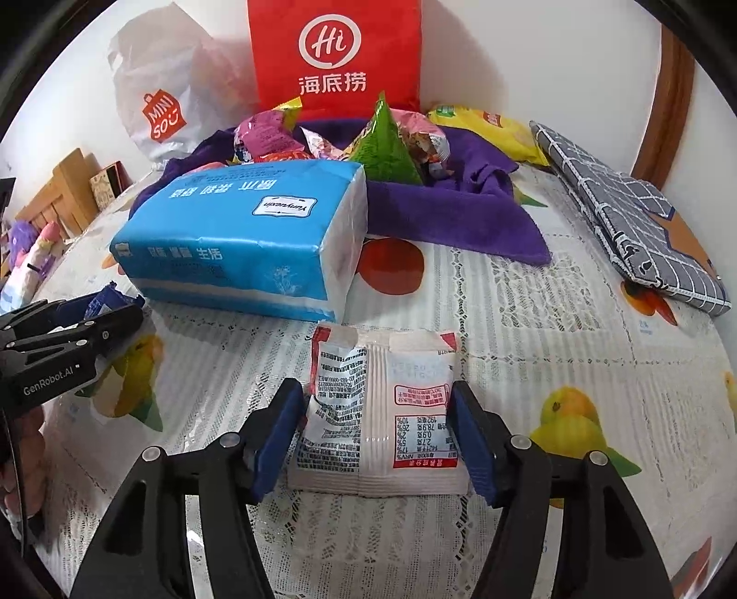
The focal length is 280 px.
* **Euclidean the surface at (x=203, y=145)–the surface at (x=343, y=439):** 384 millimetres
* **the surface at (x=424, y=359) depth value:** 115 millimetres
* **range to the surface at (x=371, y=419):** 96 millimetres
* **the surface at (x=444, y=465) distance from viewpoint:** 89 millimetres
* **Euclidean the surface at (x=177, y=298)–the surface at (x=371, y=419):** 145 millimetres
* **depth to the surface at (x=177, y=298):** 151 millimetres
